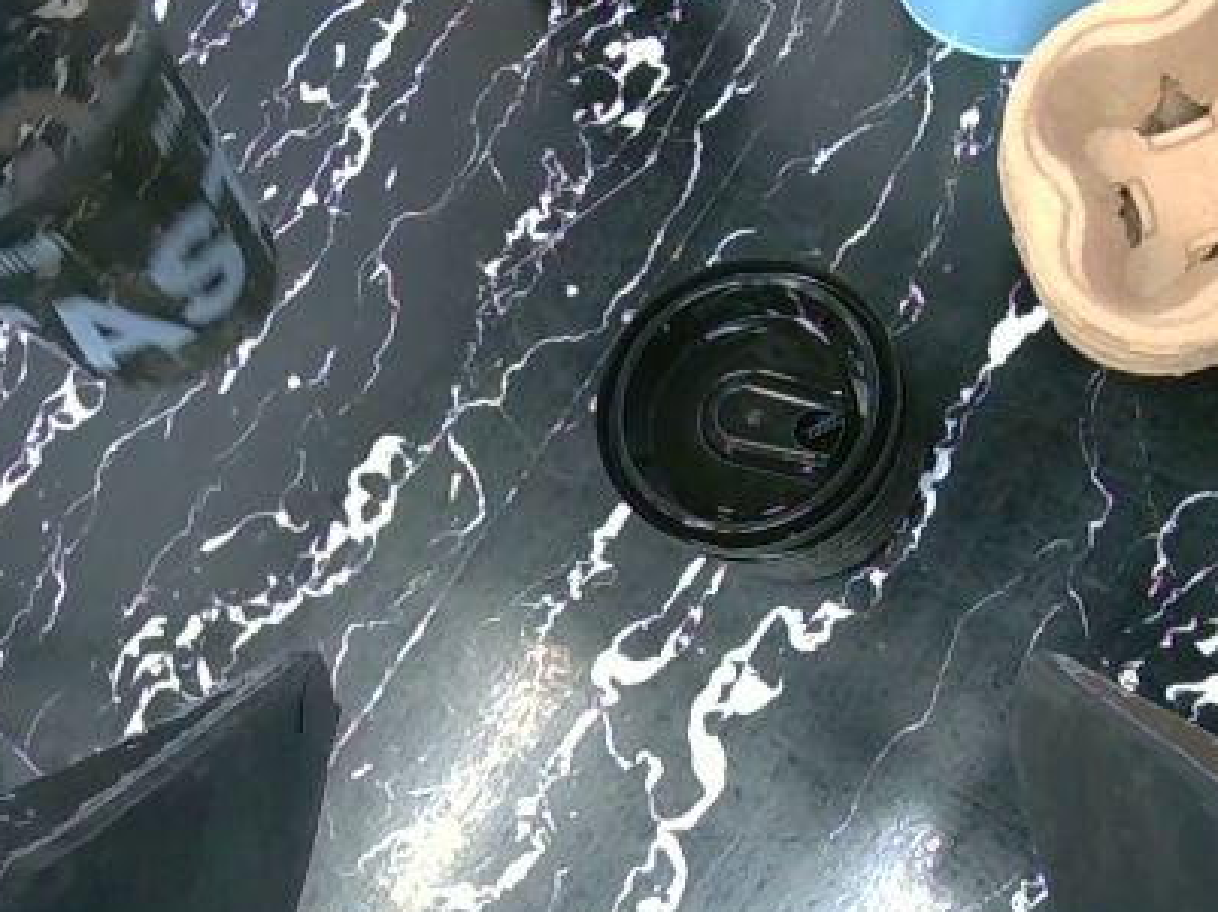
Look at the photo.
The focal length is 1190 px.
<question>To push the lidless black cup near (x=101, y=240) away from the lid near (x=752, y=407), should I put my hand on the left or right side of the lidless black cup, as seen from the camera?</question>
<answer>right</answer>
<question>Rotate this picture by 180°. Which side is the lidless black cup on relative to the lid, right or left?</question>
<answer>right</answer>
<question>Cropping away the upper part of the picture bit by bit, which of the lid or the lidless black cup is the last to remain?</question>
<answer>the lid</answer>
